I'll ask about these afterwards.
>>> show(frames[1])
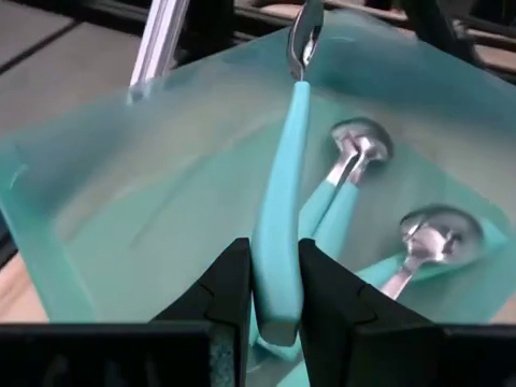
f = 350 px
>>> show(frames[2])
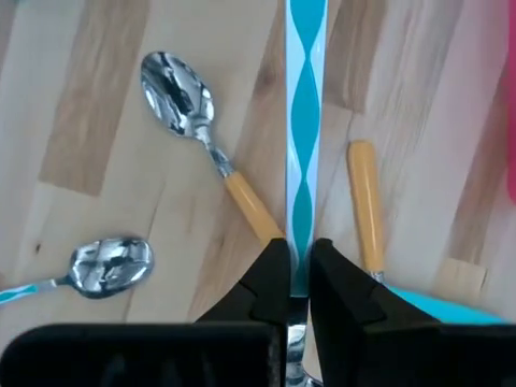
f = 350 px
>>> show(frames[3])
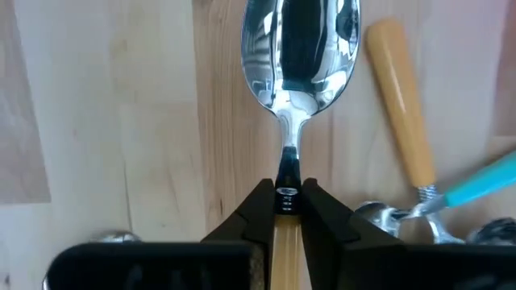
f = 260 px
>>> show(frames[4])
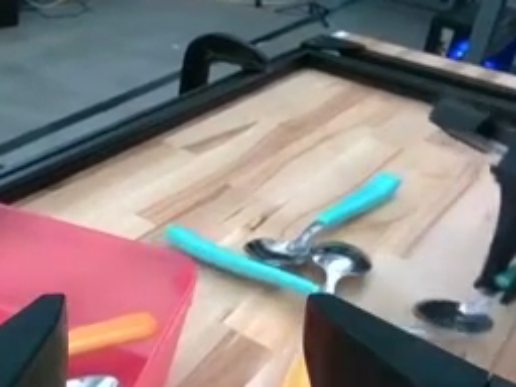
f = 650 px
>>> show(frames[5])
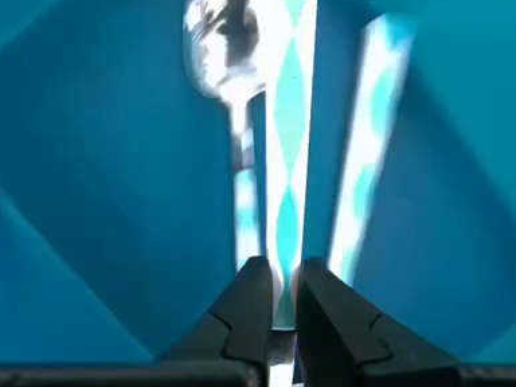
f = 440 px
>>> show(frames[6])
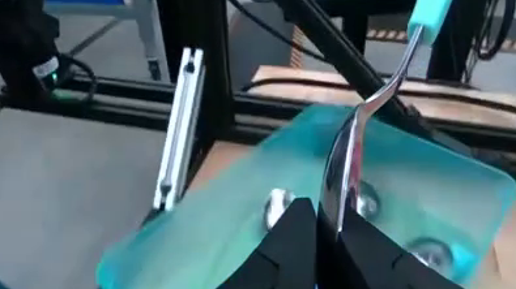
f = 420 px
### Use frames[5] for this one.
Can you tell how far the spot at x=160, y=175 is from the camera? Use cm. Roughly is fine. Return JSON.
{"result_cm": 18}

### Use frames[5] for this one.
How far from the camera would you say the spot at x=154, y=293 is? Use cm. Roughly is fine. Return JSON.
{"result_cm": 18}

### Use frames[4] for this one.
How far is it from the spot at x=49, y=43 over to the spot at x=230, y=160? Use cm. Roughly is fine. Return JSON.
{"result_cm": 295}

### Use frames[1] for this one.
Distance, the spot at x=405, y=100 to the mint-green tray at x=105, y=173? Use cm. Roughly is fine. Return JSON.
{"result_cm": 22}

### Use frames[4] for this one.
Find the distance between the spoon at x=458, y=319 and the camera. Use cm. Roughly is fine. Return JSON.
{"result_cm": 41}

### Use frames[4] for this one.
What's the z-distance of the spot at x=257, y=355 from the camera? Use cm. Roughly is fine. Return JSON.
{"result_cm": 38}

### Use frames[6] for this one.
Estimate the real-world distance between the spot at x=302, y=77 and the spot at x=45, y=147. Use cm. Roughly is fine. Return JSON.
{"result_cm": 155}

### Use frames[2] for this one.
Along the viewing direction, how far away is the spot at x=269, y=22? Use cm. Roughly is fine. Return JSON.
{"result_cm": 26}

